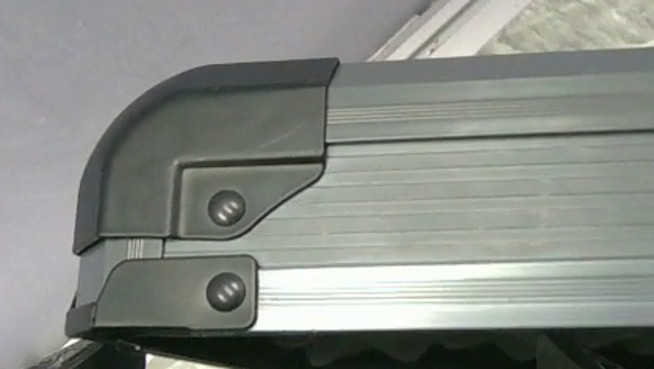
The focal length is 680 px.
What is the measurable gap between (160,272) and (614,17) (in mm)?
368

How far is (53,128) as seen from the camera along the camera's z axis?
1.017 feet

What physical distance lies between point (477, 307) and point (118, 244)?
6.0cm

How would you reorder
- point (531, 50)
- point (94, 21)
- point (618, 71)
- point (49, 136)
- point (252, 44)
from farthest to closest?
point (531, 50) → point (252, 44) → point (49, 136) → point (94, 21) → point (618, 71)

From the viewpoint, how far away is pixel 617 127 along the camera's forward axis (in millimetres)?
103

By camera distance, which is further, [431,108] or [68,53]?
[68,53]

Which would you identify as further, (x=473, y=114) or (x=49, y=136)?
(x=49, y=136)

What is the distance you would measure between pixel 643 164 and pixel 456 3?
1.204 ft

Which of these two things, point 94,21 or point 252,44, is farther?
point 252,44

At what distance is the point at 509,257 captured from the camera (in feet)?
0.329

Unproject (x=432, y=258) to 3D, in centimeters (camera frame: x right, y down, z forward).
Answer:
(1.6, 1.1, 10.3)

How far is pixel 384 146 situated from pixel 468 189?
0.015 metres

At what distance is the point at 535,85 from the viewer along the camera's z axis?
4.23 inches

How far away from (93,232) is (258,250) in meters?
0.030

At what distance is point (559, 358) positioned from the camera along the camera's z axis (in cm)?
12.7

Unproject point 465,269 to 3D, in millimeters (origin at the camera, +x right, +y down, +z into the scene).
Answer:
(21, 13, 101)

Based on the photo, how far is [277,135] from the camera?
11.3 centimetres

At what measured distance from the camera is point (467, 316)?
0.099 metres

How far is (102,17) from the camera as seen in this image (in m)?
0.287

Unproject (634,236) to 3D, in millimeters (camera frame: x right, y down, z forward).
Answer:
(46, 8, 98)

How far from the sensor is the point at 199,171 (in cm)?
11.4

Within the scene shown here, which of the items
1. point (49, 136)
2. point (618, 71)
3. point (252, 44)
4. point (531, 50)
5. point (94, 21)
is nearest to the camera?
point (618, 71)

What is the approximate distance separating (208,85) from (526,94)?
0.175ft
